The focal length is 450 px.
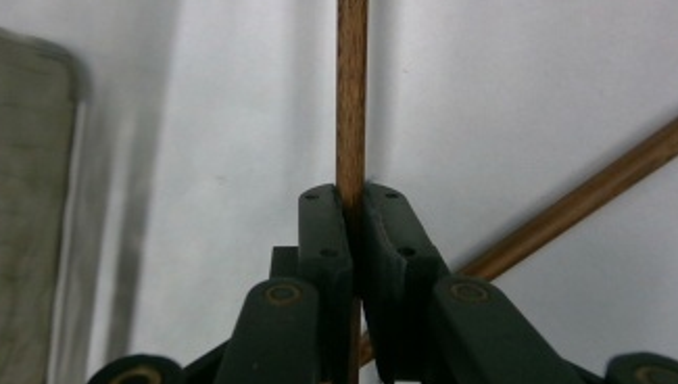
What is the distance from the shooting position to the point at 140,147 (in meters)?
0.127

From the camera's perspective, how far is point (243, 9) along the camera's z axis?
11.9 cm

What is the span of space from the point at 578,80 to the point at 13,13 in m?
0.155

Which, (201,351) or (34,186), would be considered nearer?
(34,186)

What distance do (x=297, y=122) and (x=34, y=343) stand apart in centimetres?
9.8

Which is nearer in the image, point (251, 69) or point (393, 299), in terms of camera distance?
point (393, 299)

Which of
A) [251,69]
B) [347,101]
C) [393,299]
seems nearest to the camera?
[393,299]

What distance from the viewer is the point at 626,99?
0.115 m

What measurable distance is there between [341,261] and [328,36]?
6.9 cm

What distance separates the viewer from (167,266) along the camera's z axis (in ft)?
0.430

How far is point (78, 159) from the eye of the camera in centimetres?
12.8

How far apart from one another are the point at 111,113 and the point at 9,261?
4.7 cm

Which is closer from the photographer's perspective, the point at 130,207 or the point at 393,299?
the point at 393,299

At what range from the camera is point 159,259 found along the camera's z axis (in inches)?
5.16

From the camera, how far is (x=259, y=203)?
12.6 cm

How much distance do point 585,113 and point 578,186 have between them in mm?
18

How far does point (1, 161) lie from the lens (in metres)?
0.100

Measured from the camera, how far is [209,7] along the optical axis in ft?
0.392

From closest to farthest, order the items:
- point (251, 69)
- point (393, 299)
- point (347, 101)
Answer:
point (393, 299), point (347, 101), point (251, 69)

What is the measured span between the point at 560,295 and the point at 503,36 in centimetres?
6.9

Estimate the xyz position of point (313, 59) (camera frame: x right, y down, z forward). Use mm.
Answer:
(-7, -35, 119)

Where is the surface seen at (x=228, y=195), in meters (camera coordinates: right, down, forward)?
(-0.031, 0.001, 0.127)

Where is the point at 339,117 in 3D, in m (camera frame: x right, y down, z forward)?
(0.000, -0.017, 0.106)
